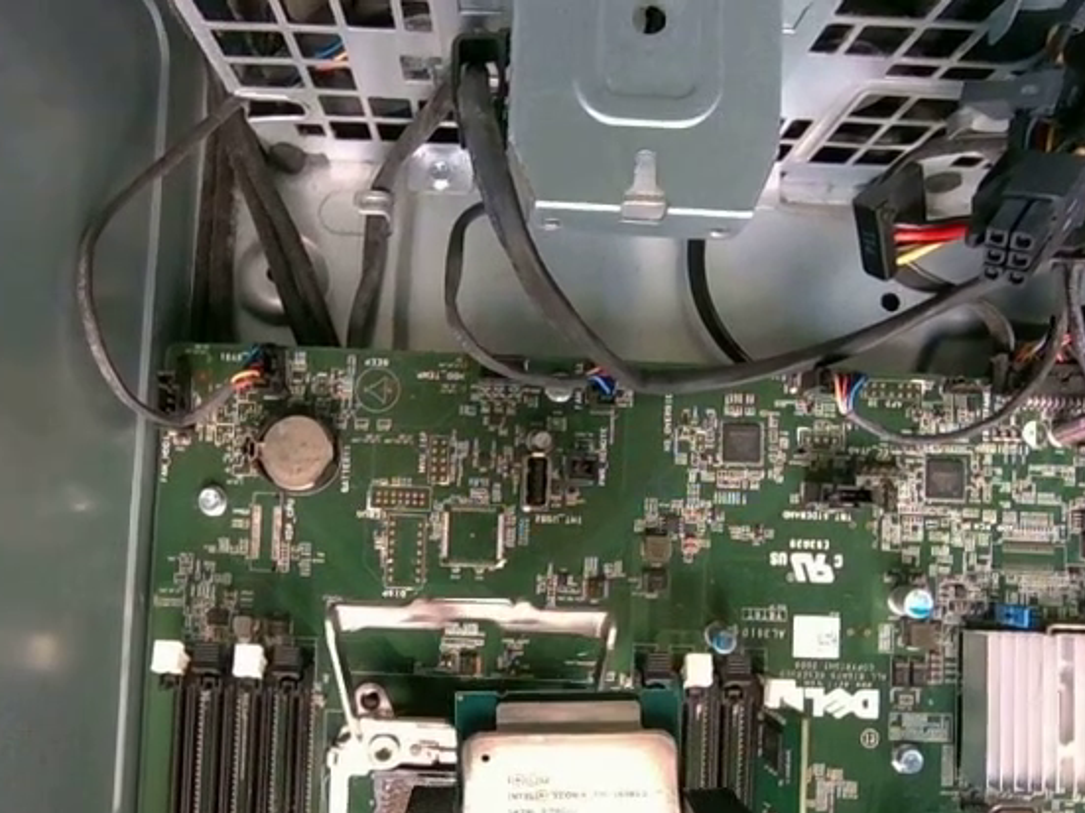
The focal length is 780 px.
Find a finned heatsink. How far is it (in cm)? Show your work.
Pixel: (1048, 697)
Opposite edges: (1048, 792), (1051, 635)
Apparent size = sqrt((1051 - 1048)**2 + (792 - 635)**2) = 157 px
Physical size ~ 4.1 cm
Depth = focal length * physical size / apparent size = 780 * 4.1 / 157 = 20.4 cm
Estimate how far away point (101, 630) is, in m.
0.194
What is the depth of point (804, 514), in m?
0.217
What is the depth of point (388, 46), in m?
0.179
